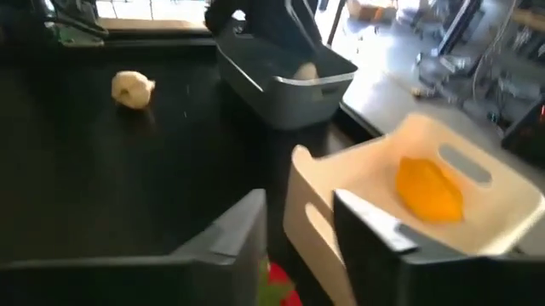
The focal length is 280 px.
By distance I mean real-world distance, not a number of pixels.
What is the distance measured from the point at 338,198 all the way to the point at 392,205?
0.227 m

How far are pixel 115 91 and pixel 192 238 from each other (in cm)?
20.6

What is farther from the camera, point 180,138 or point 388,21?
point 388,21

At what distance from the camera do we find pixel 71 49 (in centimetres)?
39.3

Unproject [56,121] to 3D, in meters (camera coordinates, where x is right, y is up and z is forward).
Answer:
(-0.244, 0.035, 0.301)

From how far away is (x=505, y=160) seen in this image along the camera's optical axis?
6.718 ft

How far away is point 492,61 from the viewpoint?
2446mm

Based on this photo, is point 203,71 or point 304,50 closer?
point 304,50

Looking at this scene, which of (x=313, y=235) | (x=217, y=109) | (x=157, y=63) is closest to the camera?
(x=313, y=235)

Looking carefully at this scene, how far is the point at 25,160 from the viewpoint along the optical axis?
0.835 ft

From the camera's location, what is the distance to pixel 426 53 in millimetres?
3457

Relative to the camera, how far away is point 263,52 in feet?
1.569

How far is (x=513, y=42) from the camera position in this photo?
2.316 meters

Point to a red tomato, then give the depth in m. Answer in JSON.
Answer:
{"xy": [278, 291], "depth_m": 0.154}

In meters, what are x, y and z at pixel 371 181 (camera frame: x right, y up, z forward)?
(0.106, -0.032, 0.314)

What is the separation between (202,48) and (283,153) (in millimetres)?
284

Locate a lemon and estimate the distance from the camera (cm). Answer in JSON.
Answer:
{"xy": [430, 191], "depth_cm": 26.5}

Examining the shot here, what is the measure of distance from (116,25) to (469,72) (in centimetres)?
336.3

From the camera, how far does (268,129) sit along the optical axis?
362mm
